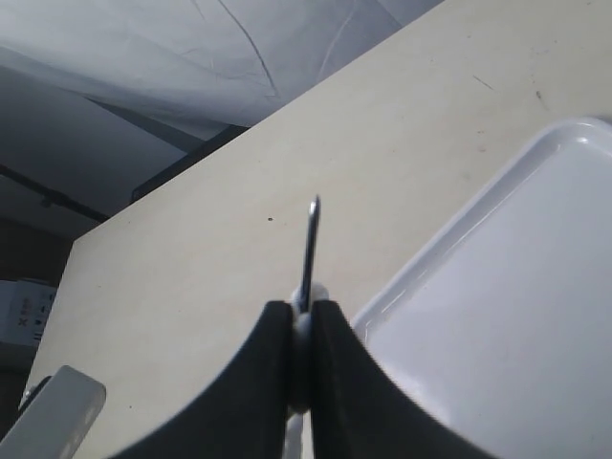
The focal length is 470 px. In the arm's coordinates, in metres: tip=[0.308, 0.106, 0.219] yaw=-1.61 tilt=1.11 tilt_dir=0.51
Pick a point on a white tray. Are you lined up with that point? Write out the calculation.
White tray: at (491, 327)
Spot straight below the gripper: (600, 417)
Offset right in the picture ≈ -0.052 m
Offset up in the picture ≈ 0.061 m
Picture right, in the arm's axes = (cos(yaw), sin(yaw)) = (cos(-1.61), sin(-1.61)) = (-0.039, -0.999)
Picture up, in the arm's axes = (-sin(yaw), cos(yaw)) = (0.999, -0.039)
Move = offset right · picture right + offset up · picture up = -0.052 · (-0.039, -0.999) + 0.061 · (0.999, -0.039) = (0.063, 0.050) m
New position = tip + move = (0.308, 0.106) + (0.063, 0.050) = (0.371, 0.156) m
Distance to move = √(0.063² + 0.050²) = 0.080 m
Lined up (within 0.02 m)? 0.080 ≥ 0.02, so no
